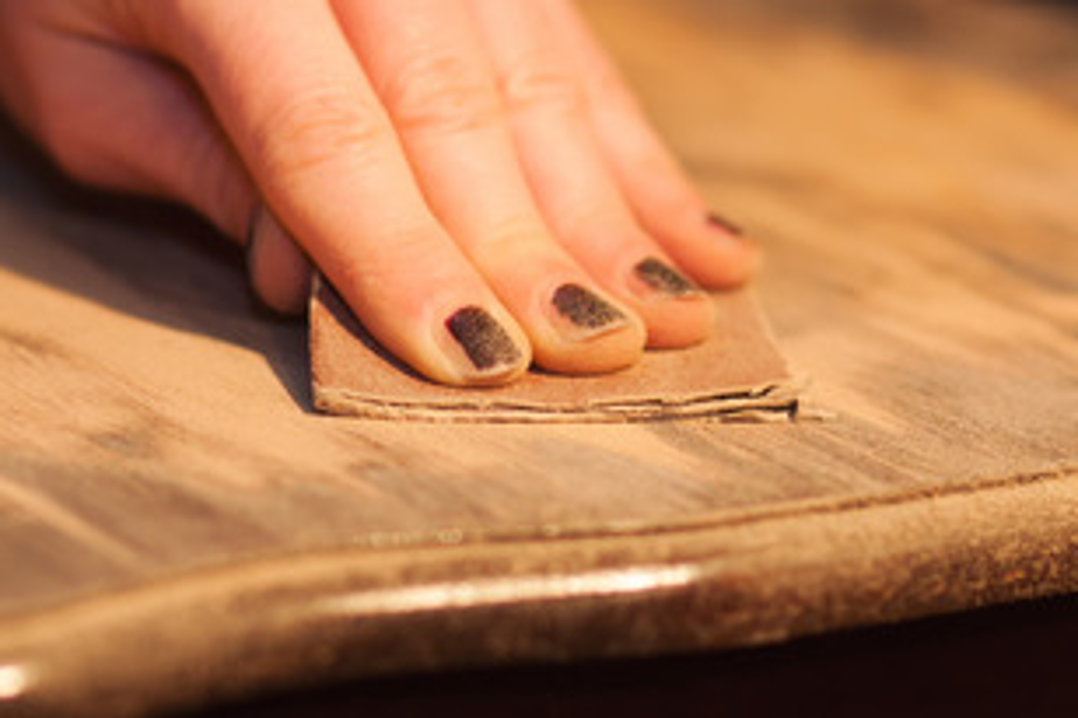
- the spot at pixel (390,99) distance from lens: 63.2 cm.
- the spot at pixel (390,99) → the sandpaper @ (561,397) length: 7.0 cm.
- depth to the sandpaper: 59.0 cm.
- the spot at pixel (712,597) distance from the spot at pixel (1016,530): 5.3 cm.
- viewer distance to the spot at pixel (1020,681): 59.9 cm.
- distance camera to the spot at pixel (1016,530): 56.7 cm.
